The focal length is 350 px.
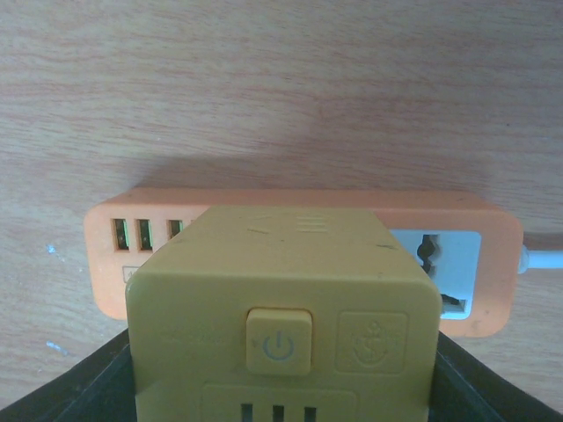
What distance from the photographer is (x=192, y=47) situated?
0.14 m

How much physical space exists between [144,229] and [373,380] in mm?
96

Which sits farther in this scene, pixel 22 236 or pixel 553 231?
pixel 22 236

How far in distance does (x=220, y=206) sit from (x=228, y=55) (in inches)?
2.55

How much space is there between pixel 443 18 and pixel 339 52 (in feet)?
0.13

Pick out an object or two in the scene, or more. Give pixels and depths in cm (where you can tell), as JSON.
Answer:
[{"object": "yellow cube plug", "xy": [281, 290], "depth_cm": 6.6}, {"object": "orange power strip", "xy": [264, 200]}]

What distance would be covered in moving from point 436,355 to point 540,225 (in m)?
0.11

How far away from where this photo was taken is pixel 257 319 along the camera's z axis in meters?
0.07

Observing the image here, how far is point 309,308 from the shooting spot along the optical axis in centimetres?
6.7

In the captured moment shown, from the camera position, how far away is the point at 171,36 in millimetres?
141

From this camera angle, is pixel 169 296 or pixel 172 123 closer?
pixel 169 296

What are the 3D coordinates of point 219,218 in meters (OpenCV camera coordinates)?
(-0.018, 0.003, 0.105)

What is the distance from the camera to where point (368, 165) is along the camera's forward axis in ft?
0.48

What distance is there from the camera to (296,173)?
14.9 cm

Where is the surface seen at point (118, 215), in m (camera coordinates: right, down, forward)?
(-0.060, 0.003, 0.128)

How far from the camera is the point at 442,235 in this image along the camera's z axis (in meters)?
0.12

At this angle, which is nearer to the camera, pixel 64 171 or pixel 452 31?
pixel 452 31

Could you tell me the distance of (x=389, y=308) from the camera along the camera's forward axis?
0.07m
